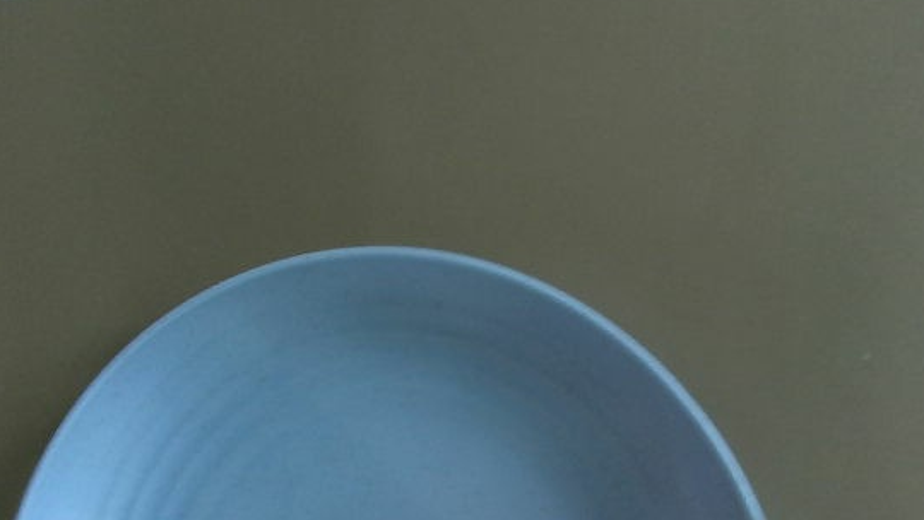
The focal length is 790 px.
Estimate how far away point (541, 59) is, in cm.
24.6
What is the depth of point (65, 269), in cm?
27.1
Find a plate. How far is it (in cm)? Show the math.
Location: (348, 414)
Edges: (31, 480), (745, 480)
Size in pixels = 745 - 31 = 714 px
Real size ≈ 20.2 cm
Distance from the camera = focal length * real size / size in pixels = 790 * 20.2 / 714 = 22.4 cm
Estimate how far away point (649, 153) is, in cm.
23.8
